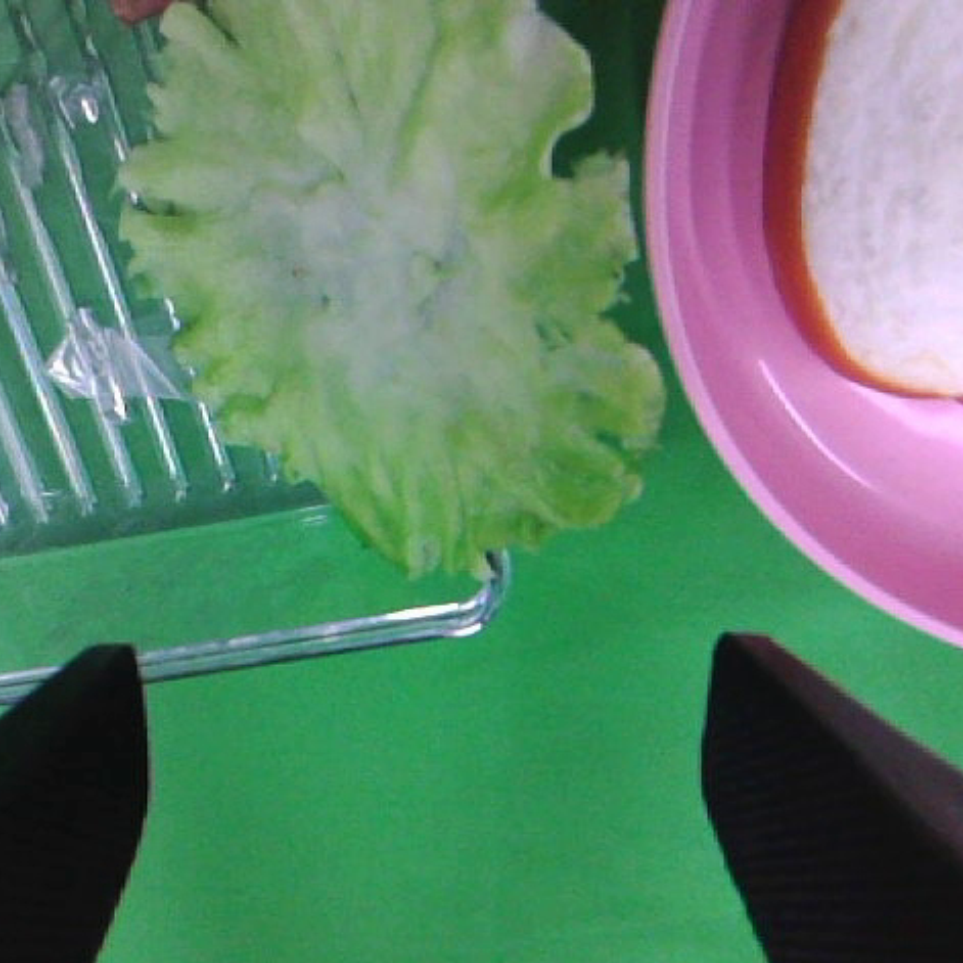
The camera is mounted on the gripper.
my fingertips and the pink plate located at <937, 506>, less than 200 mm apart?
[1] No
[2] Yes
2
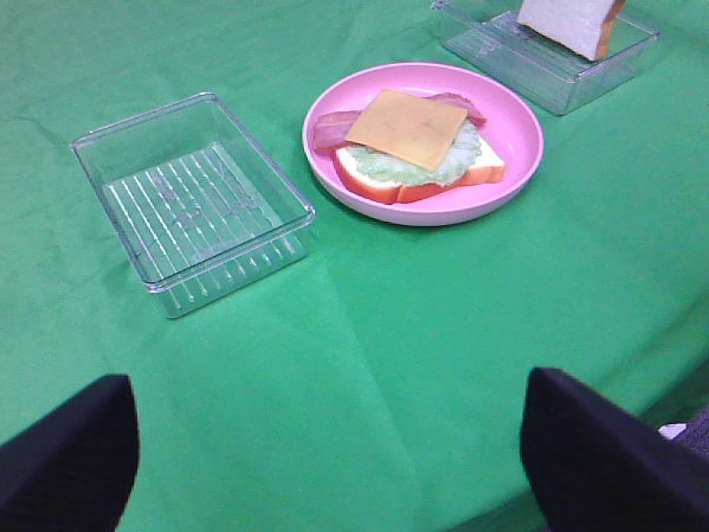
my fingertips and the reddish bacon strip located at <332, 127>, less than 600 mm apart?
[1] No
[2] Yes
2
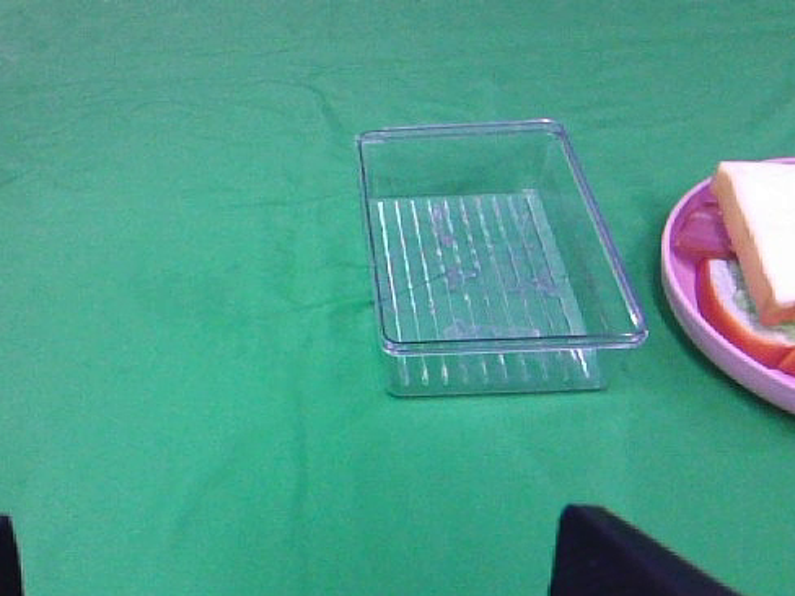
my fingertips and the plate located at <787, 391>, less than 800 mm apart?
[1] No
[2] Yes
2
